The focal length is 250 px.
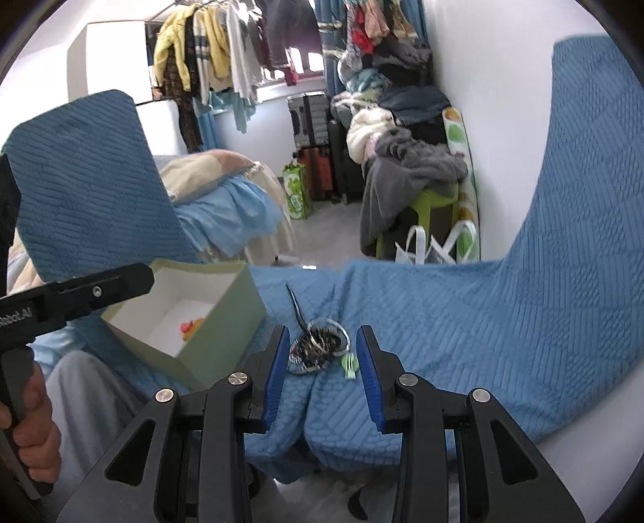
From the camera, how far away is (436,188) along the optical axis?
69.1 centimetres

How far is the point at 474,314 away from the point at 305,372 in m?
0.290

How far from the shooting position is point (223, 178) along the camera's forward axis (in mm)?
689

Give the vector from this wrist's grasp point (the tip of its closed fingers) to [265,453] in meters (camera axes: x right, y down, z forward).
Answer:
(-0.064, 0.180, 0.092)

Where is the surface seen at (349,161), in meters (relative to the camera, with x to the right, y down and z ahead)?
(0.196, -0.699, 1.512)

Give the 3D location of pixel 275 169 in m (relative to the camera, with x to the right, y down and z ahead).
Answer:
(-0.449, -0.985, 2.325)

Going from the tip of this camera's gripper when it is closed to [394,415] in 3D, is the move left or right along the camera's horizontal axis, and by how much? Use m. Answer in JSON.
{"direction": "right", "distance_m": 0.023}

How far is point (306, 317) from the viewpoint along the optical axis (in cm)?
39.3

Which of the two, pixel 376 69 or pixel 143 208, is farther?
pixel 376 69

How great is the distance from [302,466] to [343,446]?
0.508 feet

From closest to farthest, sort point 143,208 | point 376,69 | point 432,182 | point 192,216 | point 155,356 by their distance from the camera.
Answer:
1. point 155,356
2. point 143,208
3. point 192,216
4. point 432,182
5. point 376,69

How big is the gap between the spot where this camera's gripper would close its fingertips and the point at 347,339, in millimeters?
231

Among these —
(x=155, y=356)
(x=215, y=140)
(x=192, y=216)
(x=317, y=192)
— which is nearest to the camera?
(x=155, y=356)

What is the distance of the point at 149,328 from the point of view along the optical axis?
15.91 inches

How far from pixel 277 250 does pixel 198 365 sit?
87.2 cm

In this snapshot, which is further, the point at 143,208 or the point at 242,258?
the point at 242,258

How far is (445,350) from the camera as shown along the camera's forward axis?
0.308 metres

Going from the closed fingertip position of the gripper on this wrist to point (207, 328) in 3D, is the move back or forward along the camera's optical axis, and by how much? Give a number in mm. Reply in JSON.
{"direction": "forward", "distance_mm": 143}

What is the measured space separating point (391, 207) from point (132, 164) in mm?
756

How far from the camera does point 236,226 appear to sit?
73.4 centimetres

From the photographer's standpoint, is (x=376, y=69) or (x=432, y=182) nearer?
(x=432, y=182)

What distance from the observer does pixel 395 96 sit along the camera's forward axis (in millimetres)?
1013

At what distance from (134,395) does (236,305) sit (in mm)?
278

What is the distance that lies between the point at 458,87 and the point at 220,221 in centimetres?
114.0

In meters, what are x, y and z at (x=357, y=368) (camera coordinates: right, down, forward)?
(0.050, 0.134, 0.305)

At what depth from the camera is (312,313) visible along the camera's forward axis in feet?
1.289

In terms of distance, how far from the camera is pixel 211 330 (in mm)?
280
